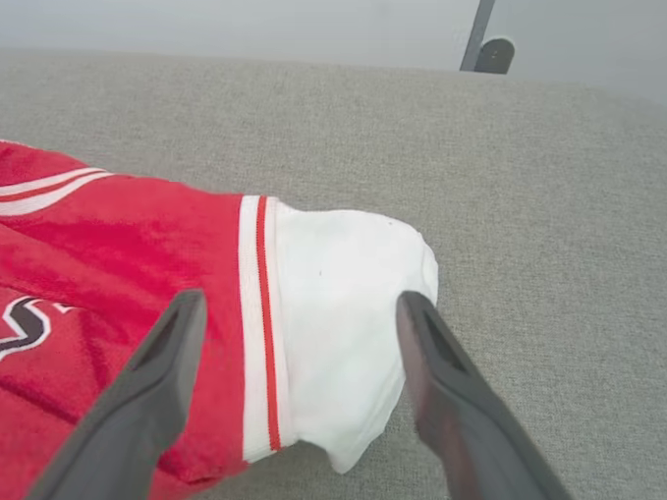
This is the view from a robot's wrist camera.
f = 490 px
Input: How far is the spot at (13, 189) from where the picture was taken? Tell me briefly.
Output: In camera coordinates, the spot at (13, 189) has a depth of 0.240 m.
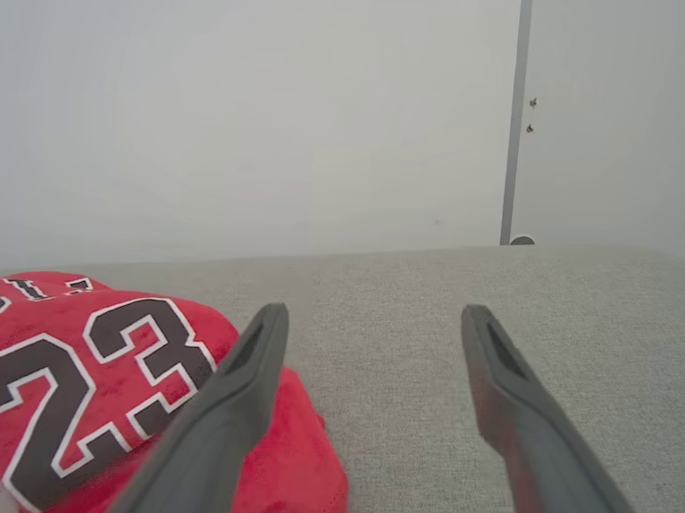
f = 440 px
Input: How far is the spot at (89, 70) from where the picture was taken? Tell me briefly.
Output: In camera coordinates, the spot at (89, 70) has a depth of 0.598 m.
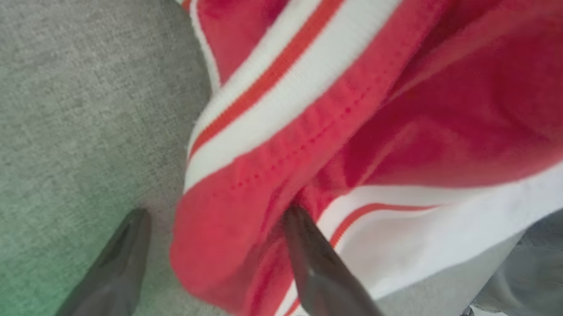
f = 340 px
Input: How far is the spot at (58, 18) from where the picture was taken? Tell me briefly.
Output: In camera coordinates, the spot at (58, 18) has a depth of 0.080 m.
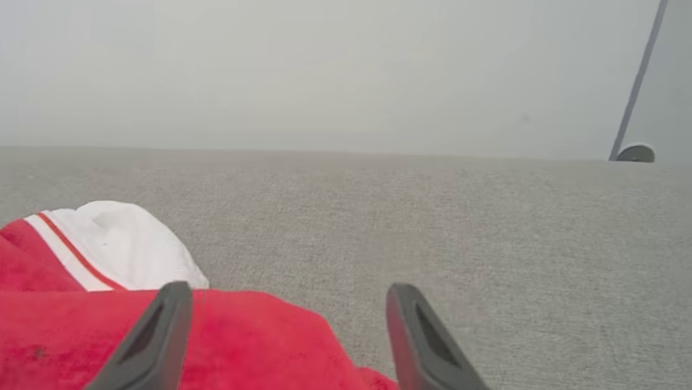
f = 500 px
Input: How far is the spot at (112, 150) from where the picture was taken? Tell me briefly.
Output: In camera coordinates, the spot at (112, 150) has a depth of 0.460 m.
